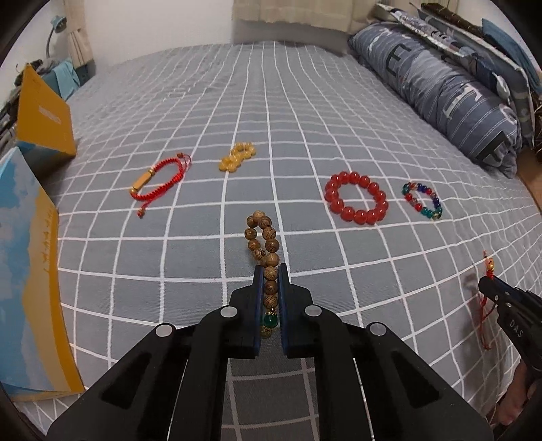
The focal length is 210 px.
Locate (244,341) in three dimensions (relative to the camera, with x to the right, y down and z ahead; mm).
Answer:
(-9, 40, 63)

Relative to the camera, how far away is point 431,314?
0.443ft

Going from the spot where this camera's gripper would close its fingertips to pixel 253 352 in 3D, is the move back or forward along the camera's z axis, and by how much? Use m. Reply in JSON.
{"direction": "back", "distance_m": 0.070}

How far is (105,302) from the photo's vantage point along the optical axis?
125 mm

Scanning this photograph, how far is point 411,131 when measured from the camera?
1.224 feet

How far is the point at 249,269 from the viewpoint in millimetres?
157

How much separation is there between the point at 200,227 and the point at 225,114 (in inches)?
9.82

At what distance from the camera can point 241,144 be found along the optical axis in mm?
252

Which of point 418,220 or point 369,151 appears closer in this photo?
point 418,220

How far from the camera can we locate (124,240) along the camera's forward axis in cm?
16.0

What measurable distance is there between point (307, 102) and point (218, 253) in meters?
0.39

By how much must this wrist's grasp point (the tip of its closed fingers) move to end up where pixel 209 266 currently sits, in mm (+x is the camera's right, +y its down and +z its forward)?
(-47, -1, 24)

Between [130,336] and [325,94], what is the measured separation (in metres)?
0.60

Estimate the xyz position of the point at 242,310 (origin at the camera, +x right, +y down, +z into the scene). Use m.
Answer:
(-0.011, 0.035, 0.078)

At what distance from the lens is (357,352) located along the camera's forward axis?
5.9 cm

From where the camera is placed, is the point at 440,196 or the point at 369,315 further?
the point at 440,196

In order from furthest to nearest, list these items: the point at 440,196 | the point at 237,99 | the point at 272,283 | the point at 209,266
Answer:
the point at 237,99 → the point at 440,196 → the point at 209,266 → the point at 272,283

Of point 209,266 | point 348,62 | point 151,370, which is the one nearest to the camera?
point 151,370

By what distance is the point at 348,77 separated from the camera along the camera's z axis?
599 mm

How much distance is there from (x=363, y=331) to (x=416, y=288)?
0.442 feet

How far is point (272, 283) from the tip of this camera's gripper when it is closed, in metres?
0.02

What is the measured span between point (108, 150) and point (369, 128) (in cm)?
47.6

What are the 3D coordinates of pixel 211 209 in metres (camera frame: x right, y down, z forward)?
(-0.054, -0.012, 0.188)

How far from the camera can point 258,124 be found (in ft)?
1.00

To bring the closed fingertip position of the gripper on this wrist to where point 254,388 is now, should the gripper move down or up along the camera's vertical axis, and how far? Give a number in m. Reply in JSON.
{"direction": "down", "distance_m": 0.073}

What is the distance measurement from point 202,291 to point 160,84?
665 millimetres

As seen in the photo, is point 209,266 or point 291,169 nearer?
point 209,266
